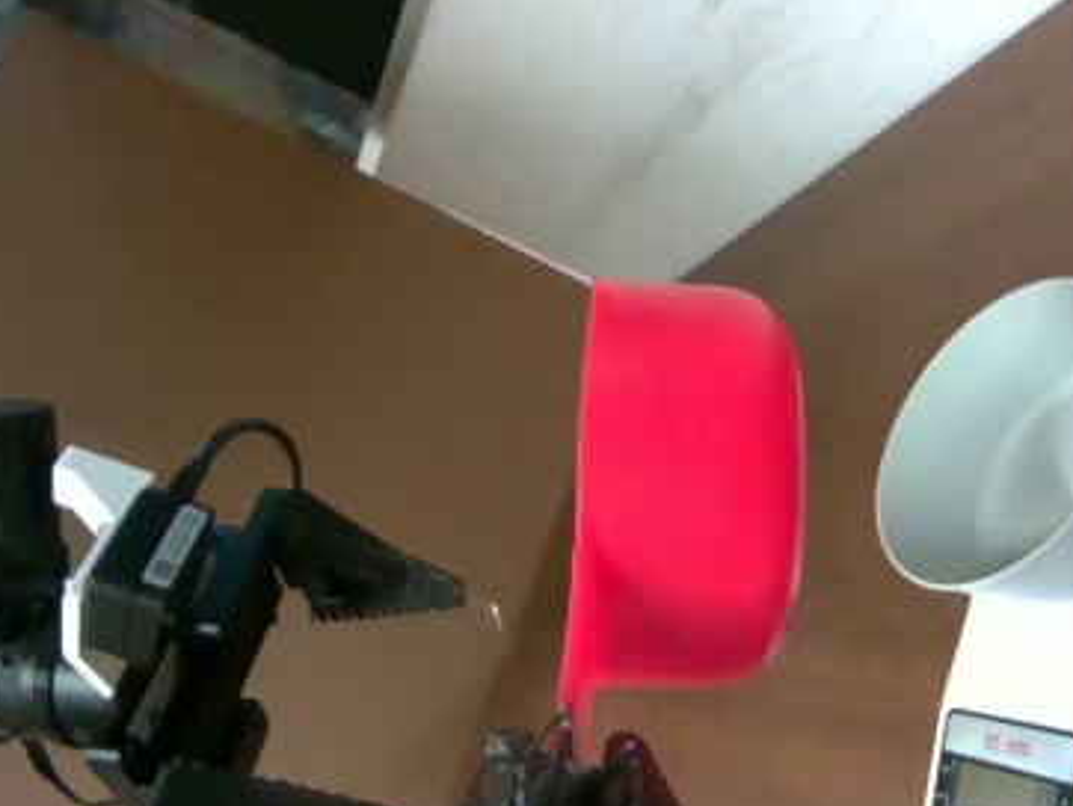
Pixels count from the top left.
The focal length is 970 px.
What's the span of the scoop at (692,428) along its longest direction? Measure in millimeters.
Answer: It measures roughly 51 millimeters.
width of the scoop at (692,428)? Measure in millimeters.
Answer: Just about 26 millimeters.
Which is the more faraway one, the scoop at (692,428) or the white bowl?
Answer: The white bowl lies farther out.
